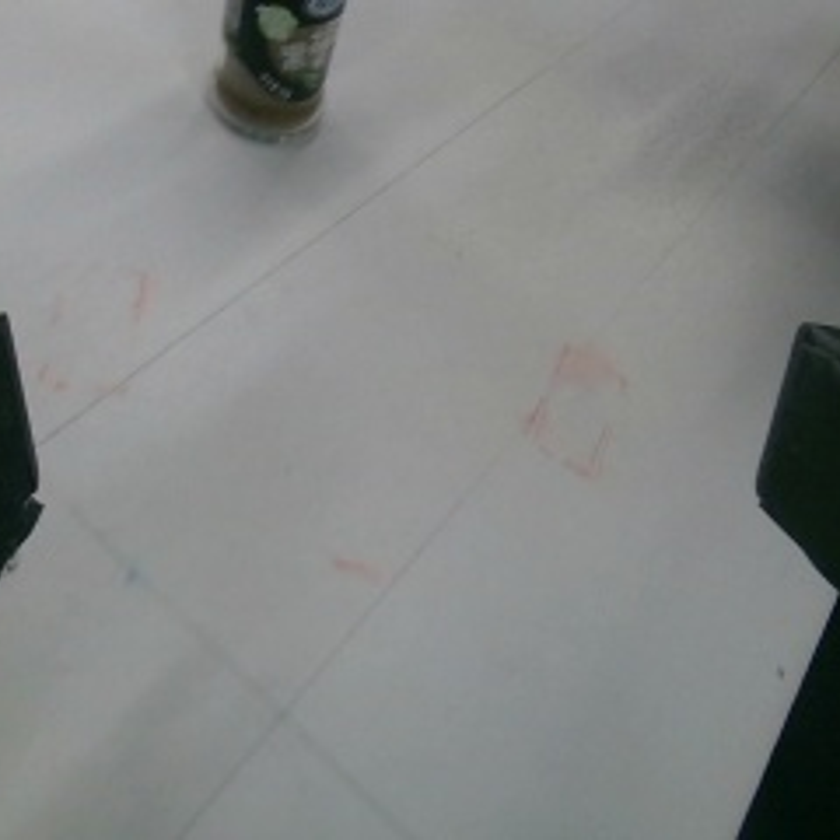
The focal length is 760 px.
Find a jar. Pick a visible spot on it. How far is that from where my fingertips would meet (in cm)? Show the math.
Where the fingertips would meet: pixel (383, 387), depth ≈ 10.8 cm
Jar: pixel (274, 71), depth ≈ 24.2 cm
Forward = object depth − fingertip depth = 24.2 − 10.8 = 13.4 cm
Right of the fingertips ≈ -2.9 cm
Down from the fingertips ≈ -10.7 cm
Straight-line distance = √(forward² + right² + down²) = √(13.4² + (-2.9)² + (-10.7)²) = 17.4 cm
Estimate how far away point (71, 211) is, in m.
0.234
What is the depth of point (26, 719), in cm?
16.7
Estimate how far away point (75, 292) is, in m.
0.221
